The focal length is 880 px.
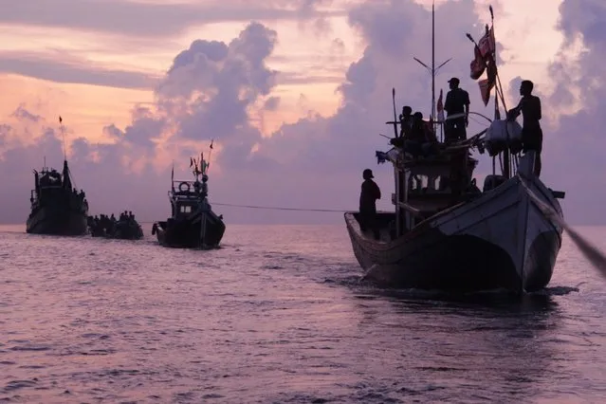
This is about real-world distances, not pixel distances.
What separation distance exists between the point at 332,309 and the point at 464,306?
2951 millimetres

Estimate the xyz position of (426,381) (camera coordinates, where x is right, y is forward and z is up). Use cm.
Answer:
(146, 1041, -213)

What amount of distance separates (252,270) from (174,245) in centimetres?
3030

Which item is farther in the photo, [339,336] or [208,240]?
[208,240]

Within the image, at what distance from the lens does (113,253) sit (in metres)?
57.8

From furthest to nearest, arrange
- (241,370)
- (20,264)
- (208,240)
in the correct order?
(208,240) > (20,264) > (241,370)

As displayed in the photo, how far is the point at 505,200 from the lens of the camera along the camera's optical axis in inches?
770

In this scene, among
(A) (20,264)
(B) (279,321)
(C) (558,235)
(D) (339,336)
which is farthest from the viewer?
(A) (20,264)

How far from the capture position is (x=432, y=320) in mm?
17078

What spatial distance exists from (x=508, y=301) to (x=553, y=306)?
1.10 metres

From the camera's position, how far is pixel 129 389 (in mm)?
10352

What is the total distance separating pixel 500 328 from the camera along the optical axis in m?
15.8

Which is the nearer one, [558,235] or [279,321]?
[279,321]

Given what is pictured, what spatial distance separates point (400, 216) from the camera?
25.7m

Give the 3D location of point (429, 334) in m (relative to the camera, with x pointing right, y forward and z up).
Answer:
(2.15, 14.98, -2.26)

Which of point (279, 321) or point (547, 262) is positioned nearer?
point (279, 321)

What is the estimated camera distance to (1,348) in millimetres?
13750

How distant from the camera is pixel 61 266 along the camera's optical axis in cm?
4066

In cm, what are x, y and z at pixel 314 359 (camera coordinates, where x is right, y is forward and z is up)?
(16, 1233, -222)

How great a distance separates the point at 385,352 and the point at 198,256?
4055 centimetres

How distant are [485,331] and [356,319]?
3053mm

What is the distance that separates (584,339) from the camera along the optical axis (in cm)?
1463

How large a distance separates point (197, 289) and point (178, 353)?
45.1 ft
